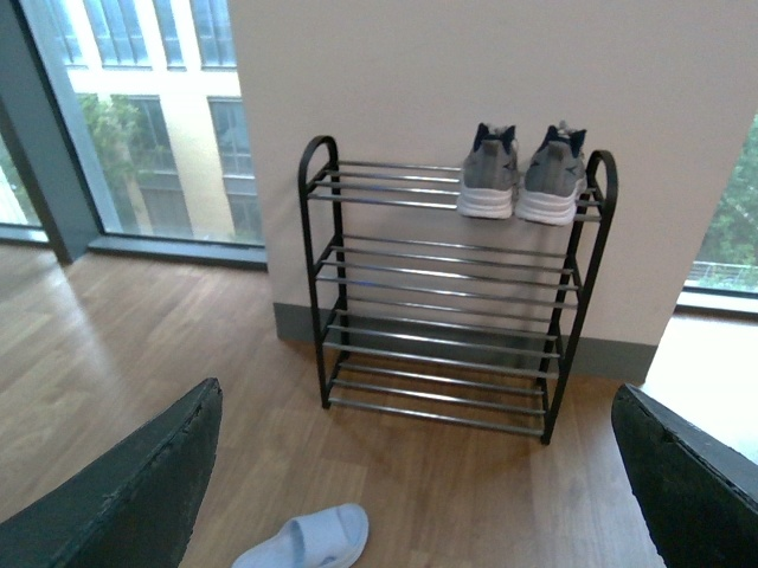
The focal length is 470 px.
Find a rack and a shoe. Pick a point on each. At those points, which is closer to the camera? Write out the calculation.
Rack: pixel (443, 331), depth: about 108.0 cm
Shoe: pixel (490, 172), depth: about 66.4 cm
Compare the depths: 66.4 < 108.0
Answer: shoe
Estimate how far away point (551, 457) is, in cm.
91.8
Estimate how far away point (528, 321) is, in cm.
104.4
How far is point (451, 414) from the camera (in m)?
1.003
